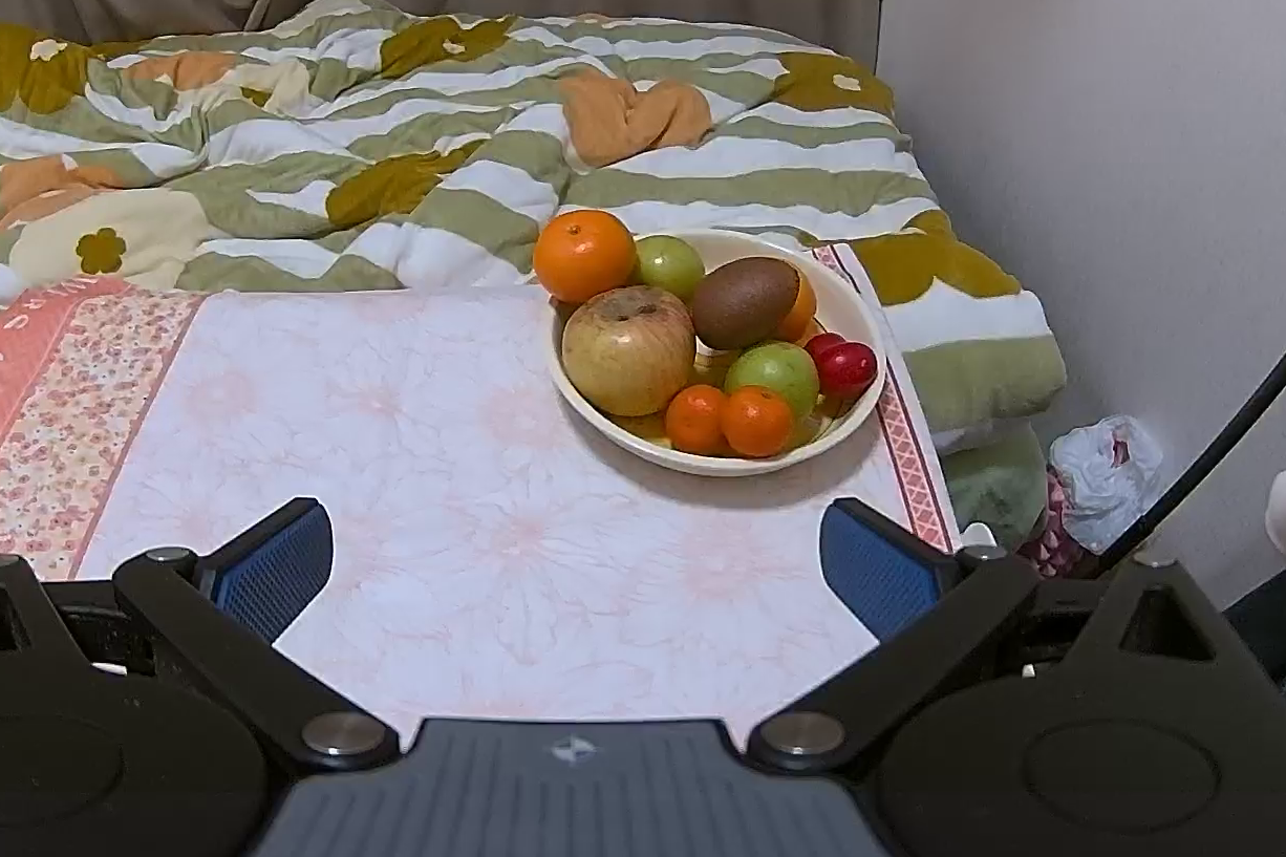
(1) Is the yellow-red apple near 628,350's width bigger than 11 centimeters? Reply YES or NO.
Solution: NO
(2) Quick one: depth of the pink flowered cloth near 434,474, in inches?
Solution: Looks like 16.3 inches.
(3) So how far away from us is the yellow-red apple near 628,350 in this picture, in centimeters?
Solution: Maybe 39.5 centimeters.
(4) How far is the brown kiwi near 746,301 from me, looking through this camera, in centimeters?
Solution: The camera is 40.6 centimeters from the brown kiwi near 746,301.
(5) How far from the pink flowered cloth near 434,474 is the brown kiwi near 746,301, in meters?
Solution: 0.190 meters or so.
